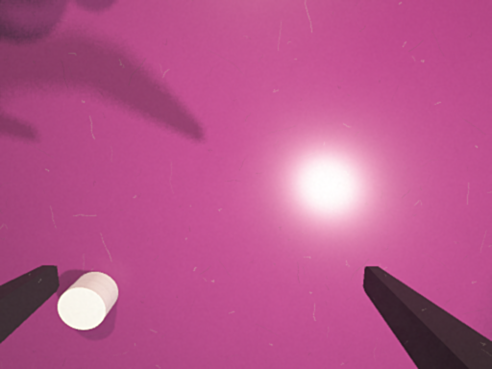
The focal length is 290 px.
<question>What's the straight-line gap from fingertip to the cylinder?</question>
<answer>7.5 inches</answer>
<question>Is the target, the spot at (98, 165), left or right of where the fingers are?</question>
<answer>left</answer>
<question>Determine the displacement, expressed in the gripper frame, that brings the fingertips to the spot at (148, 158).</question>
<answer>2.7 inches to the left, then 0.9 inches up, then 5.9 inches forward</answer>
<question>For alignment with the spot at (12, 221), would you move the gripper left or right?</question>
<answer>left</answer>
<question>In the direction the fingers point, how far is the spot at (12, 221) ahead of the jaws?</question>
<answer>5.8 inches</answer>
<question>Determine the axial distance between the fingertips and the spot at (98, 165).</question>
<answer>5.9 inches</answer>
